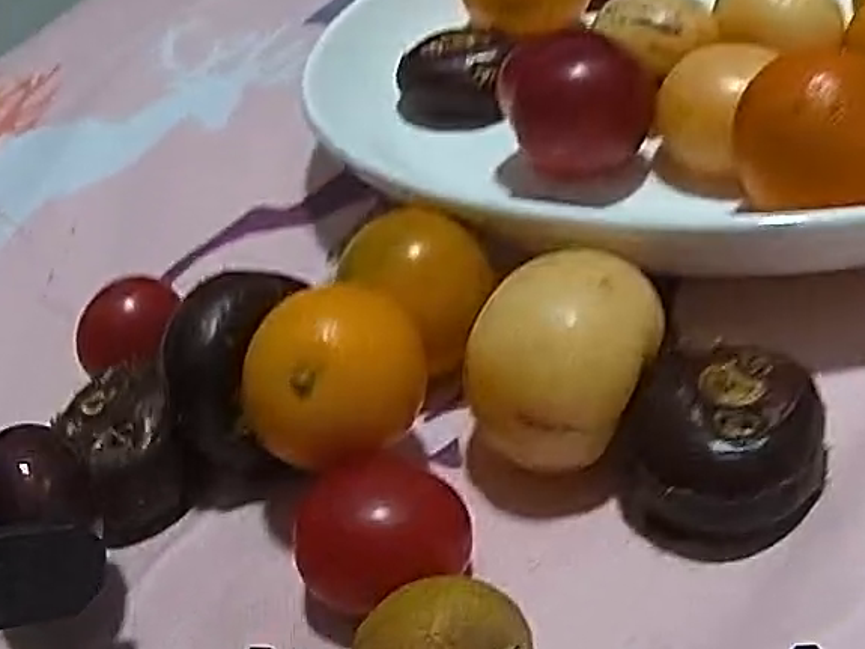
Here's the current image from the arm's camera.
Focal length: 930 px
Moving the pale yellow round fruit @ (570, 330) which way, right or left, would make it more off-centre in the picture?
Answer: Right.
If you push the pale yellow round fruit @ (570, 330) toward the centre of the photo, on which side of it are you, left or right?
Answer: Right.
